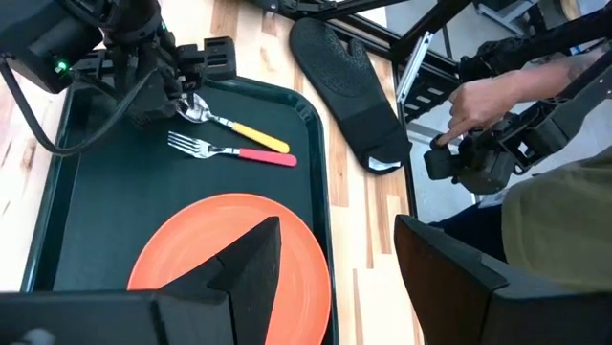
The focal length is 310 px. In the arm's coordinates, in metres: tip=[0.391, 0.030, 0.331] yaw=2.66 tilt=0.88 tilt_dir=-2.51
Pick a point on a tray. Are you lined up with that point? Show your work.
Tray: at (118, 188)
Where the gripper would land if it went straight down: (191, 288)
Offset right in the image ≈ -0.104 m
Offset up in the image ≈ 0.114 m
Image right, in the arm's axes = (cos(yaw), sin(yaw)) = (cos(2.66), sin(2.66)) = (-0.886, 0.463)
Image up, in the arm's axes = (-sin(yaw), cos(yaw)) = (-0.463, -0.886)
Move = offset right · image right + offset up · image up = -0.104 · (-0.886, 0.463) + 0.114 · (-0.463, -0.886) = (0.039, -0.149) m
Target = tip + move = (0.391, 0.030) + (0.039, -0.149) = (0.430, -0.119) m
Distance to move = √(0.039² + (-0.149)²) = 0.154 m
Lined up (within 0.02 m)? 0.154 ≥ 0.02, so no
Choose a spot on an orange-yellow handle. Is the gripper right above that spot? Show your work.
Orange-yellow handle: at (253, 134)
Where the gripper would land if it went straight down: (191, 288)
Offset right in the image ≈ 0.062 m
Offset up in the image ≈ 0.231 m
Image right, in the arm's axes = (cos(yaw), sin(yaw)) = (cos(2.66), sin(2.66)) = (-0.886, 0.463)
Image up, in the arm's axes = (-sin(yaw), cos(yaw)) = (-0.463, -0.886)
Move = offset right · image right + offset up · image up = 0.062 · (-0.886, 0.463) + 0.231 · (-0.463, -0.886) = (-0.162, -0.176) m
Target = tip + move = (0.391, 0.030) + (-0.162, -0.176) = (0.229, -0.146) m
Distance to move = √((-0.162)² + (-0.176)²) = 0.239 m
Lined up (within 0.02 m)? 0.239 ≥ 0.02, so no
